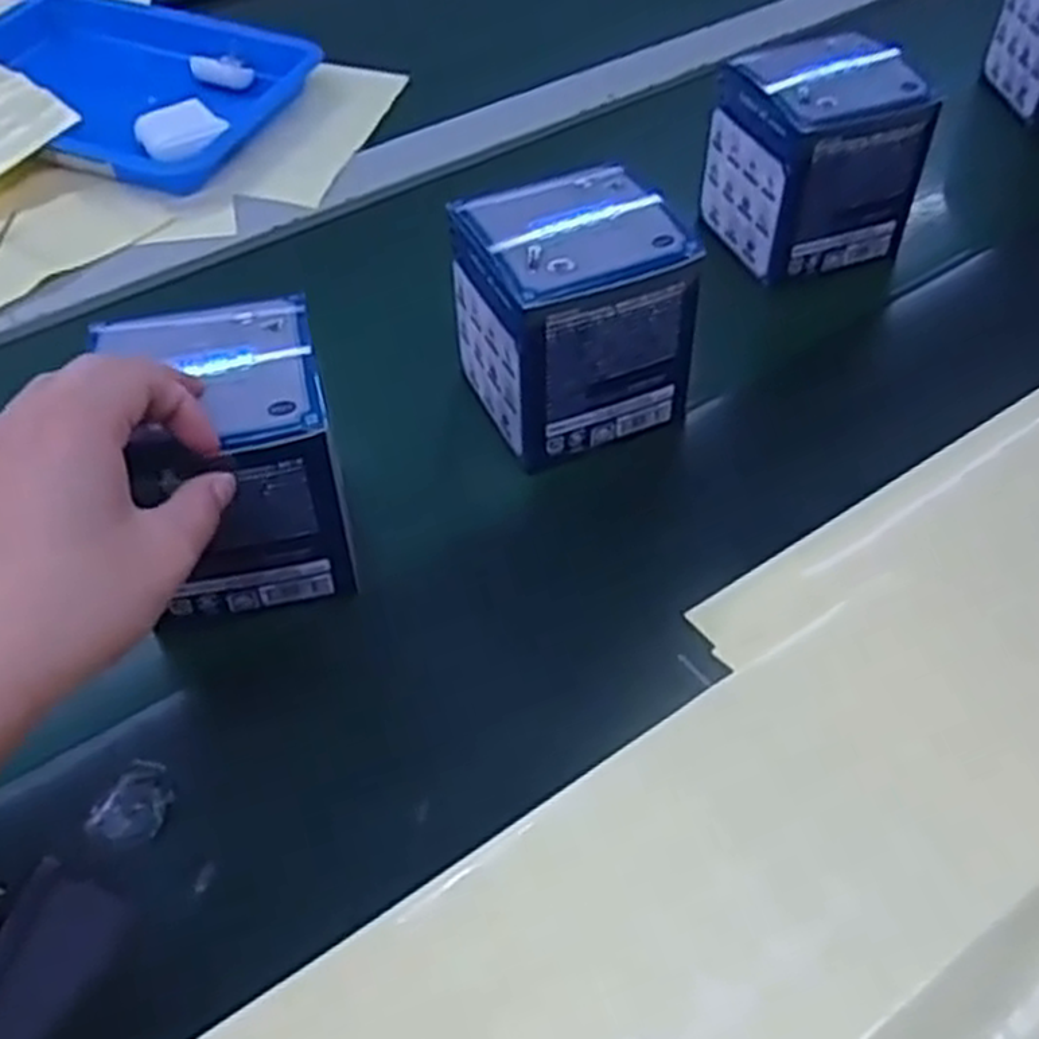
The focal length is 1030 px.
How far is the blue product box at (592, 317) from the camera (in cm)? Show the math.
Edge pixels: (578, 170), (578, 454)
Physical size ≈ 12.5 cm
Apparent size = 454 − 170 = 284 px
Depth = focal length × physical size ÷ apparent size = 1030 × 12.5 ÷ 284 = 45.3 cm
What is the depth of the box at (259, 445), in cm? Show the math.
Edge pixels: (196, 310), (253, 612)
Physical size ≈ 11.7 cm
Apparent size = √((253 − 196)² + (612 − 310)²) = 307 px
Depth = focal length × physical size ÷ apparent size = 1030 × 11.7 ÷ 307 = 39.3 cm
